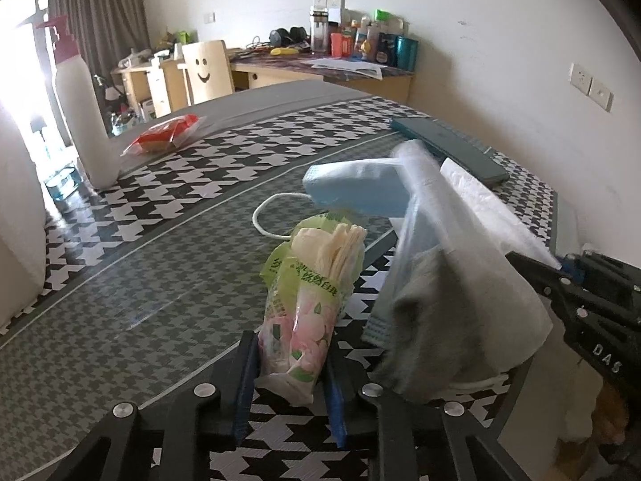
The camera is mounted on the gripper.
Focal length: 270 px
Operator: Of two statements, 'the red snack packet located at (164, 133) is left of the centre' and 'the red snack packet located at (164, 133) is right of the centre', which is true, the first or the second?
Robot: the first
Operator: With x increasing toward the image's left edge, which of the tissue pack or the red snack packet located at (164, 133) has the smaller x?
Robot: the tissue pack
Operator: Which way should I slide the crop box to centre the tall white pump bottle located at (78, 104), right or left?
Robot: left
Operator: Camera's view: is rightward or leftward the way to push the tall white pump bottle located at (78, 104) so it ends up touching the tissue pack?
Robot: rightward
